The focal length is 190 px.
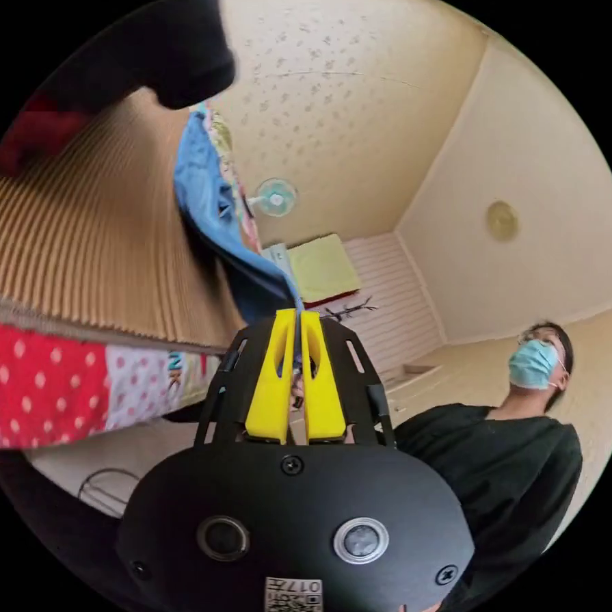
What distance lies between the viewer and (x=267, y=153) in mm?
1542

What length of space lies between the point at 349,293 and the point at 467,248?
6.989 feet

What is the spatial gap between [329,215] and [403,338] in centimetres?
249.0

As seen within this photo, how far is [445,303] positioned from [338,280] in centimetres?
216.0

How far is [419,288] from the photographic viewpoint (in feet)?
11.507

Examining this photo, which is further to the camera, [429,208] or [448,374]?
[429,208]

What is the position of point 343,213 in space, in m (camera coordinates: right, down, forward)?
(0.608, -1.505, 2.891)

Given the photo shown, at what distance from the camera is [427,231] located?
3.022 meters

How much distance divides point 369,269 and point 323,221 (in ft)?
4.197

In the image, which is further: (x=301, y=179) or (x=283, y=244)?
(x=283, y=244)

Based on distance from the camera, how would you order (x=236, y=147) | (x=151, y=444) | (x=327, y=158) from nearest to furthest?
(x=151, y=444) < (x=236, y=147) < (x=327, y=158)

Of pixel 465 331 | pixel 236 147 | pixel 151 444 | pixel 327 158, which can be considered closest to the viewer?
pixel 151 444

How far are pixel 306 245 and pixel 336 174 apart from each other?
1328mm

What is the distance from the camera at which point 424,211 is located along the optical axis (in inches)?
113.79

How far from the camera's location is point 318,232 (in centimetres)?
317.5

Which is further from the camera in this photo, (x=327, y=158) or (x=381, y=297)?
(x=381, y=297)

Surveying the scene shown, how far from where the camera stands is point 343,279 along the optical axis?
3121mm

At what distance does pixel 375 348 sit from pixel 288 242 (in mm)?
2349

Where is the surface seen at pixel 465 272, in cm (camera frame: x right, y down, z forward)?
(258.5, -57.5, 247.9)

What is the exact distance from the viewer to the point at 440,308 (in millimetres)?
3296

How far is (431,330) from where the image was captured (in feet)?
10.856

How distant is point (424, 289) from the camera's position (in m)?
3.513

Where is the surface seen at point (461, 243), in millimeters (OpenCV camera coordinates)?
(2455, -1024, 2383)
